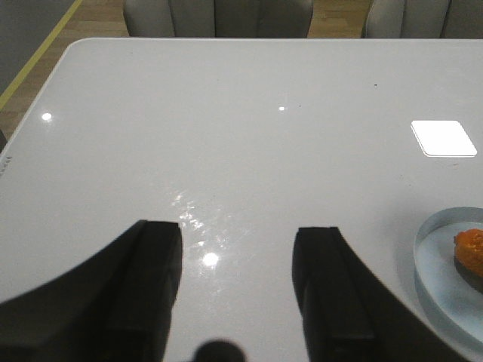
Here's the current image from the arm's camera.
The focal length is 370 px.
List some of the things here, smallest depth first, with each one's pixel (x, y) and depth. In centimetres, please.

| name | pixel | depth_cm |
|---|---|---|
| light blue plate | [461, 302] | 41.0 |
| white square tile | [436, 138] | 60.0 |
| gray chair | [386, 19] | 91.3 |
| gray chair | [143, 18] | 94.0 |

